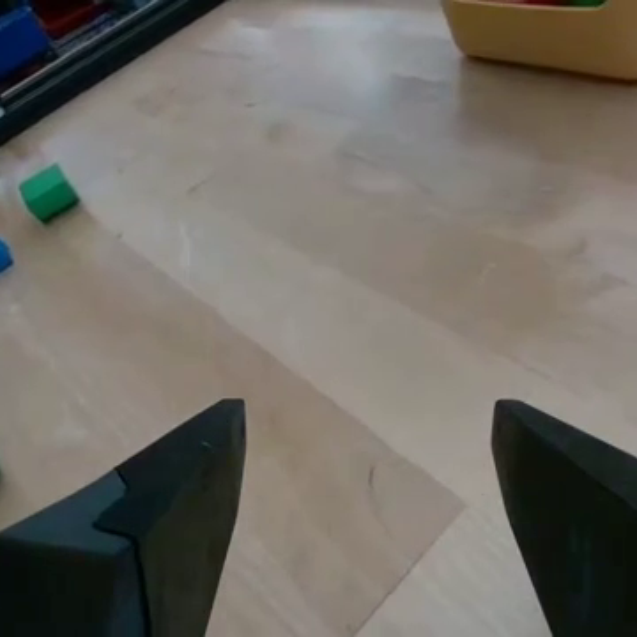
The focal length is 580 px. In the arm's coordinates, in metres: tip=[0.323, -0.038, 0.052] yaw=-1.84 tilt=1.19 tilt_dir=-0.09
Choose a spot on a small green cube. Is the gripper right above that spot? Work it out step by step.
Small green cube: pixel (50, 195)
Where the gripper would land: (452, 550)
Gap right in the image ≈ -0.213 m
Gap up in the image ≈ 0.257 m
Image right, in the arm's axes = (cos(yaw), sin(yaw)) = (cos(-1.84), sin(-1.84)) = (-0.266, -0.964)
Image up, in the arm's axes = (-sin(yaw), cos(yaw)) = (0.964, -0.266)
Move = gap right × image right + gap up × image up = -0.213 × (-0.266, -0.964) + 0.257 × (0.964, -0.266) = (0.304, 0.137) m
Goal = tip + move = (0.323, -0.038) + (0.304, 0.137) = (0.627, 0.099) m
Distance to move = √(0.304² + 0.137²) = 0.333 m
Lined up (within 0.02 m)? 0.333 ≥ 0.02, so no
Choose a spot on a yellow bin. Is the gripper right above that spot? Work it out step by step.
Yellow bin: pixel (627, 38)
Where the gripper would land: (452, 550)
Gap right in the image ≈ 0.114 m
Gap up in the image ≈ 0.195 m
Image right, in the arm's axes = (cos(yaw), sin(yaw)) = (cos(-1.84), sin(-1.84)) = (-0.266, -0.964)
Image up, in the arm's axes = (-sin(yaw), cos(yaw)) = (0.964, -0.266)
Move = gap right × image right + gap up × image up = 0.114 × (-0.266, -0.964) + 0.195 × (0.964, -0.266) = (0.158, -0.162) m
Goal = tip + move = (0.323, -0.038) + (0.158, -0.162) = (0.481, -0.200) m
Distance to move = √(0.158² + (-0.162)²) = 0.226 m
Lined up (within 0.02 m)? 0.226 ≥ 0.02, so no
